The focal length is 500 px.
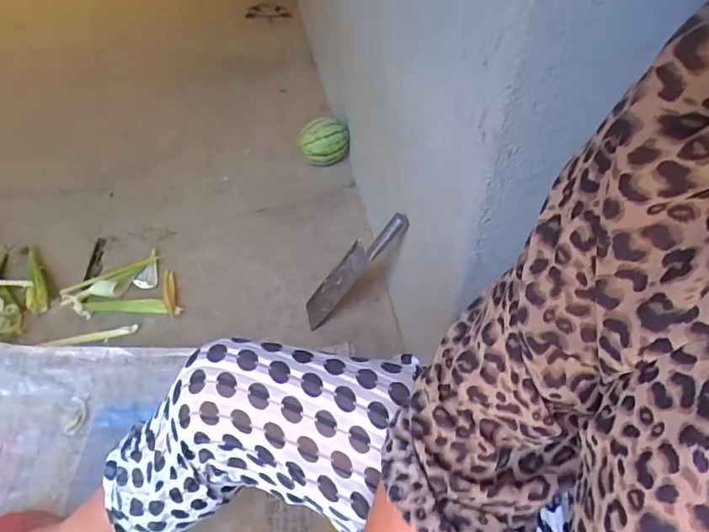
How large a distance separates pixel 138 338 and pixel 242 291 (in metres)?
0.24

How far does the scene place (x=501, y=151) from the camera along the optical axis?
568 mm

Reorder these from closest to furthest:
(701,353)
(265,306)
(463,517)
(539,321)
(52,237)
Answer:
(701,353), (539,321), (463,517), (265,306), (52,237)

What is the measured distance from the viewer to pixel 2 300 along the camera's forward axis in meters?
1.06

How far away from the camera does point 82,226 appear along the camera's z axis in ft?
4.24

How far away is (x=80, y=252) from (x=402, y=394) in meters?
1.15

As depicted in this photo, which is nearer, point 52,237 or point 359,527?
point 359,527

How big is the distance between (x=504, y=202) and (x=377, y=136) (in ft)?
1.58

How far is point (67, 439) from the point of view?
2.755ft

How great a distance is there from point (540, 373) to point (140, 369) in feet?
2.83

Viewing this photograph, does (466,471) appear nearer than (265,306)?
Yes

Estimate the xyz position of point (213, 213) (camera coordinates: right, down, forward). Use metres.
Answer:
(-0.382, -0.143, 1.362)

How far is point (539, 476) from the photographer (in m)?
0.34

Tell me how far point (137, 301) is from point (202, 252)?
0.22 meters

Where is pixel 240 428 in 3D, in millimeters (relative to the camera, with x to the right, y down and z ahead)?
(-95, 136, 420)

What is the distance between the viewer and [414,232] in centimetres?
101.1

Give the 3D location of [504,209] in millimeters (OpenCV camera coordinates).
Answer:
(186, -70, 622)

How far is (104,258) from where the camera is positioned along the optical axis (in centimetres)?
123.2

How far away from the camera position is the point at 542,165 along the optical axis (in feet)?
1.95

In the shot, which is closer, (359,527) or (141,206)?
(359,527)

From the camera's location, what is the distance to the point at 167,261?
1.22m

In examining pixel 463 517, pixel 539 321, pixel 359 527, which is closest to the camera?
pixel 539 321

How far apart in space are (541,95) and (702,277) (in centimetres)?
40.6
